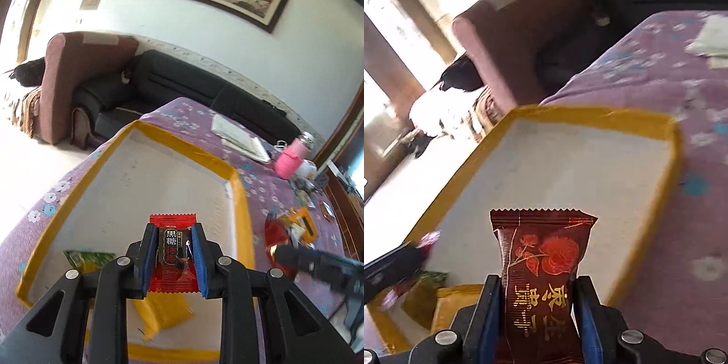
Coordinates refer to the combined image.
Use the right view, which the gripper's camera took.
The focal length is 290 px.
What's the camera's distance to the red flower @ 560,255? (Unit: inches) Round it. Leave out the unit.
5
